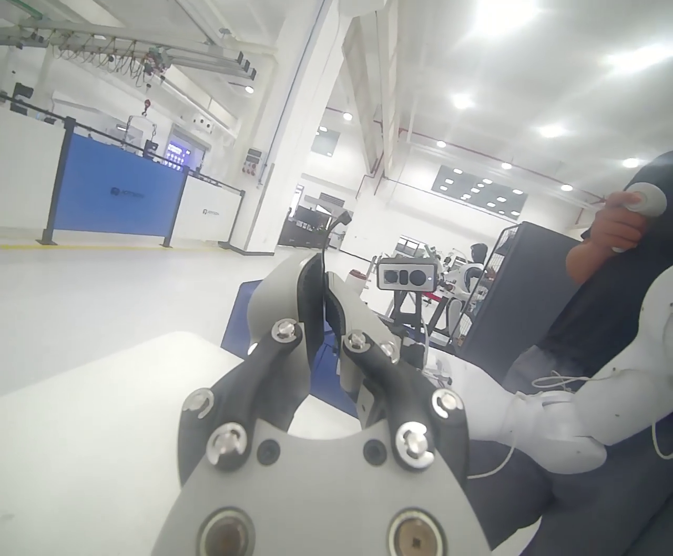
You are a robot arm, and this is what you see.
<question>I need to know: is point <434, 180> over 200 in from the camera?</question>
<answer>Yes</answer>
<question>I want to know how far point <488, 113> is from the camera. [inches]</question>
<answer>200.2 in</answer>
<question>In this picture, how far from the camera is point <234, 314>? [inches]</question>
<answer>29.8 in</answer>
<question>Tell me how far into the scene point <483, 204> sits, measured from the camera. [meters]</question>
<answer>6.822 m</answer>
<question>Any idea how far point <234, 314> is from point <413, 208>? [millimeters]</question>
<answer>7401 mm</answer>
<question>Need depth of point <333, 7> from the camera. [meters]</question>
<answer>3.562 m</answer>
